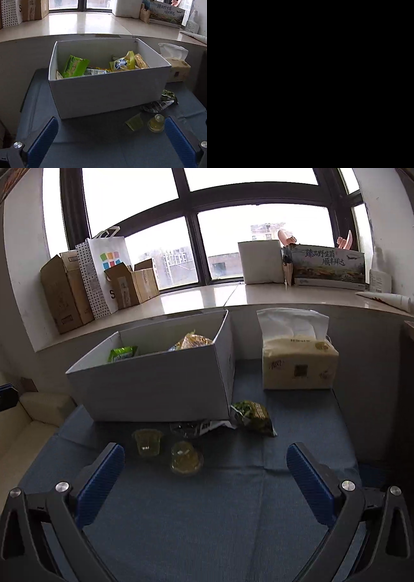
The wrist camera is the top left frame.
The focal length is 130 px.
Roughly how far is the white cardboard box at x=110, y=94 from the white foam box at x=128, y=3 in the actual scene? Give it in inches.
26.6 in
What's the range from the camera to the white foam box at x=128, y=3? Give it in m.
0.686 m
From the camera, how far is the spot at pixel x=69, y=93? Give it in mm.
254 mm
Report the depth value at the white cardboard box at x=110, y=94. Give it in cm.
28.3 cm
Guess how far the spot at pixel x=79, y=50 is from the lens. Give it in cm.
41.2 cm
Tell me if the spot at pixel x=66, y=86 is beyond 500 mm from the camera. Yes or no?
no
